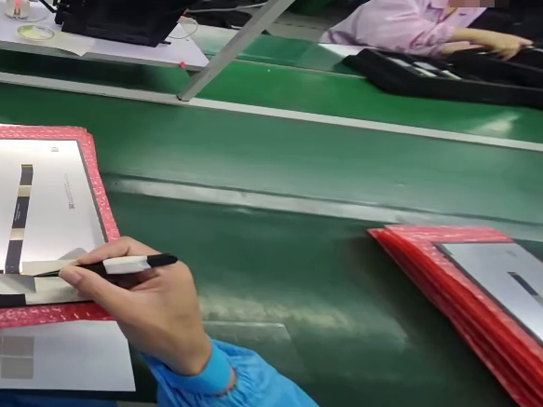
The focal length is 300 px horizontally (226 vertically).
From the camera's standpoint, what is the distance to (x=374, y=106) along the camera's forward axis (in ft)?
5.074

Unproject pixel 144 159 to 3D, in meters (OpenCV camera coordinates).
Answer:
(-0.181, -0.103, 0.658)

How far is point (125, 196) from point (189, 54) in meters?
0.483

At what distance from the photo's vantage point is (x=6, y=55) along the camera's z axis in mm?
532

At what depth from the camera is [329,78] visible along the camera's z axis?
4.820ft

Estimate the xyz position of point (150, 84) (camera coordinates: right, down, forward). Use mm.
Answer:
(-210, -409, 830)

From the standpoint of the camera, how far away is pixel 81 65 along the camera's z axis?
0.681 m

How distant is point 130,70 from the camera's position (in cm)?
77.7

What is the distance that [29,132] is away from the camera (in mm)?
308

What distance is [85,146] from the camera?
0.357 m

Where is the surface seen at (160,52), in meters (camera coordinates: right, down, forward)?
(-0.142, -0.418, 0.655)

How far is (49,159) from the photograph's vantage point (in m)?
0.310

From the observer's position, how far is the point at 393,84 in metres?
1.438
